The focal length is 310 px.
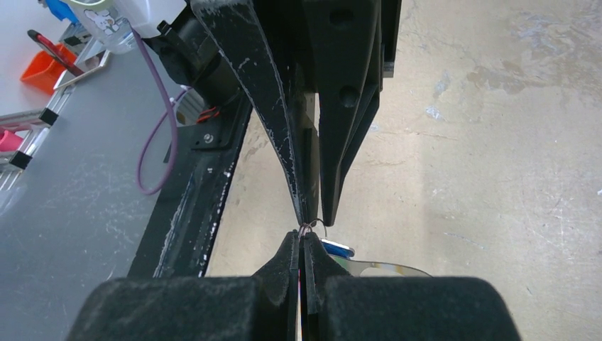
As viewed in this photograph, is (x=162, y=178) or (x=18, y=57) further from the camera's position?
(x=18, y=57)

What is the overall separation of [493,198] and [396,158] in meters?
0.101

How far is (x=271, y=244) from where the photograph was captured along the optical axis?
34.3 cm

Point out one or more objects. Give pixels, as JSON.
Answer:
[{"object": "keyring", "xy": [387, 268]}, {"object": "thin wire ring", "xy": [317, 225]}]

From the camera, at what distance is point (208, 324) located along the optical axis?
31 mm

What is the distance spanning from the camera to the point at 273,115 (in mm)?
132

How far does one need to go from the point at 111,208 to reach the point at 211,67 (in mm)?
260

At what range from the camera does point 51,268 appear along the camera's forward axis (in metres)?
0.446

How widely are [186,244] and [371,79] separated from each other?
1.060ft

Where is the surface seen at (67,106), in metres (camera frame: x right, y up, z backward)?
(-0.528, 0.152, -0.673)

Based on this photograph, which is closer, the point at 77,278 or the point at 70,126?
the point at 77,278

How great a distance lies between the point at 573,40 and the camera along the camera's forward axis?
324mm

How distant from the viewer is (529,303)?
236 millimetres

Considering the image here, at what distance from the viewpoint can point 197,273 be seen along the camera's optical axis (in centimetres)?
35.7

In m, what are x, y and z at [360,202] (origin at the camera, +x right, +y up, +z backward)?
(0.057, -0.029, -0.328)

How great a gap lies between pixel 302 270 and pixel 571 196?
0.280 m

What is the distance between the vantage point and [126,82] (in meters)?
0.626

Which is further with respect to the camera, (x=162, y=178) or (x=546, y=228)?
(x=162, y=178)
